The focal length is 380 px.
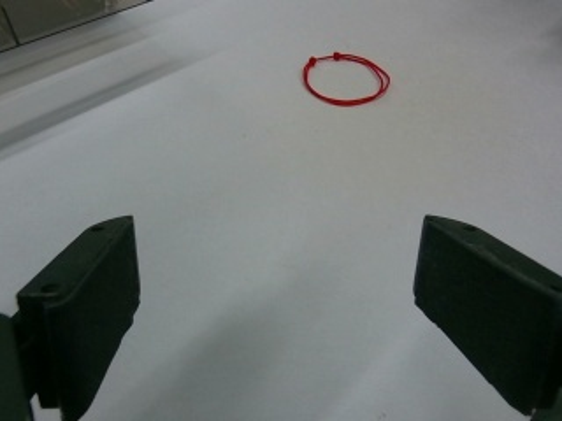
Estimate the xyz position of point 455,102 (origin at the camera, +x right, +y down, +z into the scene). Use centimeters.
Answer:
(10.7, -6.7, 24.5)

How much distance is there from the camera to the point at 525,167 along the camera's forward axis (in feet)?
0.719

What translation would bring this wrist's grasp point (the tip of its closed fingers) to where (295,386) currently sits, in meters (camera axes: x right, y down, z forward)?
(0.006, 0.055, 0.022)

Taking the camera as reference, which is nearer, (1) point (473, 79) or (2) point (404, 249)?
(2) point (404, 249)

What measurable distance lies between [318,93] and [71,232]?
0.510ft

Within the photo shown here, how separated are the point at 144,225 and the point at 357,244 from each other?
95 millimetres

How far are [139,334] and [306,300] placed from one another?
0.215ft

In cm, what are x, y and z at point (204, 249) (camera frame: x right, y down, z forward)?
(-3.3, 1.7, 16.1)

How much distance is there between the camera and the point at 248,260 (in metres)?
0.161

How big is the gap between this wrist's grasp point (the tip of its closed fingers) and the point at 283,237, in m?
0.056

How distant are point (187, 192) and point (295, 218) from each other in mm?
52

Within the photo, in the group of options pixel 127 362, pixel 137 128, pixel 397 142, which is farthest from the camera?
pixel 397 142

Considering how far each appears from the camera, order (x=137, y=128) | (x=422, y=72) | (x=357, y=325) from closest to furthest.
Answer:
(x=357, y=325), (x=137, y=128), (x=422, y=72)

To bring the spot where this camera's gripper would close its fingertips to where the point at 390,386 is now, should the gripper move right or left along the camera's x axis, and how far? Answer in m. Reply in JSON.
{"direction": "right", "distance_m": 0.040}

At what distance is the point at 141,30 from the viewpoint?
24.5 cm

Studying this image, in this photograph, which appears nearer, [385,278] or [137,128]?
[385,278]

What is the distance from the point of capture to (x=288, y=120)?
21.5 cm

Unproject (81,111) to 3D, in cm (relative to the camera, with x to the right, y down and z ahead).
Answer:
(-10.8, -5.4, 19.6)

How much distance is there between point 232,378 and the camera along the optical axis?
0.134m

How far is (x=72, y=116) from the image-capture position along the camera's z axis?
0.193 m

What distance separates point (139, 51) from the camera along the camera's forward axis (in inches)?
9.11

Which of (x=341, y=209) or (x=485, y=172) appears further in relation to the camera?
(x=485, y=172)

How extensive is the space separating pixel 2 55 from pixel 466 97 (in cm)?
28.6

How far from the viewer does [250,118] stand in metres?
0.211

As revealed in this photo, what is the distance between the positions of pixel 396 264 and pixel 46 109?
0.194 m

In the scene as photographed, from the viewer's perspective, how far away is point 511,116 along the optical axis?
24.5 centimetres

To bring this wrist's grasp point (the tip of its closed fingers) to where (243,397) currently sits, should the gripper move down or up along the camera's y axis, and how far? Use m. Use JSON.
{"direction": "down", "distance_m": 0.057}
